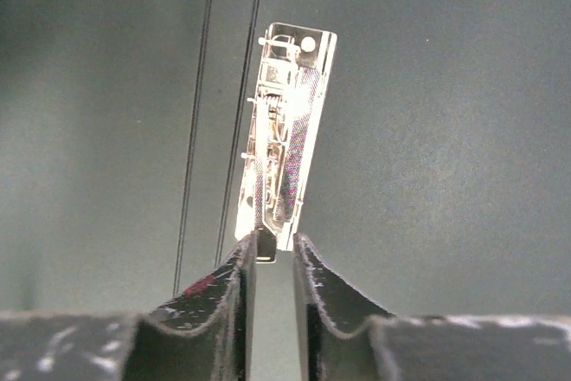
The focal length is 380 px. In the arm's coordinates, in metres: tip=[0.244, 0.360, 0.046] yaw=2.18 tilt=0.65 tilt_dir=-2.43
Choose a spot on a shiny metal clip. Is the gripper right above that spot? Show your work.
Shiny metal clip: at (285, 132)
Spot straight below the gripper: (281, 217)
Error right in the picture ≈ 0.002 m
Error up in the picture ≈ 0.040 m
Picture right, in the arm's axes = (cos(yaw), sin(yaw)) = (cos(2.18), sin(2.18)) = (-0.572, 0.820)
Picture up, in the arm's axes = (-sin(yaw), cos(yaw)) = (-0.820, -0.572)
Move = error right × picture right + error up × picture up = 0.002 × (-0.572, 0.820) + 0.040 × (-0.820, -0.572) = (-0.034, -0.021) m
Goal = tip + move = (0.244, 0.360) + (-0.034, -0.021) = (0.210, 0.339) m
Length of the move = √((-0.034)² + (-0.021)²) = 0.040 m
Lined up (within 0.02 m)? 0.040 ≥ 0.02, so no
